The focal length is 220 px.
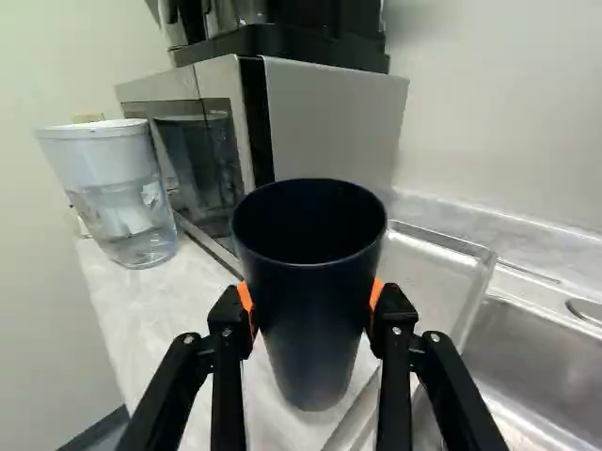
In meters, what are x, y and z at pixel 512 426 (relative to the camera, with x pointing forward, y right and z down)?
(0.369, 0.351, 0.331)

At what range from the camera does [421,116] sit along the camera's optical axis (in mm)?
483

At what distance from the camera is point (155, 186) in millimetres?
402

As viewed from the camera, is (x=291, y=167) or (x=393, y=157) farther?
(x=393, y=157)

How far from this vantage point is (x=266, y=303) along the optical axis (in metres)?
0.106

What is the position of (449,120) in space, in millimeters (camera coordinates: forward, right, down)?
(453, 287, -233)

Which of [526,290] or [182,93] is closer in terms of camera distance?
[182,93]

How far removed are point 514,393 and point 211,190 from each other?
61.5cm

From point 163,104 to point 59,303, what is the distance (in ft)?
2.511

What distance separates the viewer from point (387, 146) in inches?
17.34

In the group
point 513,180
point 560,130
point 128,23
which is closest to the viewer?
point 560,130

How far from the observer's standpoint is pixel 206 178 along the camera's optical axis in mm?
329

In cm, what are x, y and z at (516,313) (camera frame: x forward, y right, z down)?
(35.3, 33.4, 12.7)

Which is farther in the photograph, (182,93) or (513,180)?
(513,180)

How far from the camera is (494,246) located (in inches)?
17.86

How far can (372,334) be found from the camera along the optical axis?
0.136 metres

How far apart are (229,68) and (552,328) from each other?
544 mm

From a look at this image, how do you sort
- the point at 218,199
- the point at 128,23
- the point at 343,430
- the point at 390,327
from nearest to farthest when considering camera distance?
the point at 390,327, the point at 343,430, the point at 218,199, the point at 128,23

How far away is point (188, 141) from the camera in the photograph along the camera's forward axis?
32.4 centimetres

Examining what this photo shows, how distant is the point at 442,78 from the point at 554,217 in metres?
0.336

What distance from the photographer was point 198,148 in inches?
12.10

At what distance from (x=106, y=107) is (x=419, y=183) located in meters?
0.862

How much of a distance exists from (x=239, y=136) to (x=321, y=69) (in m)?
0.127
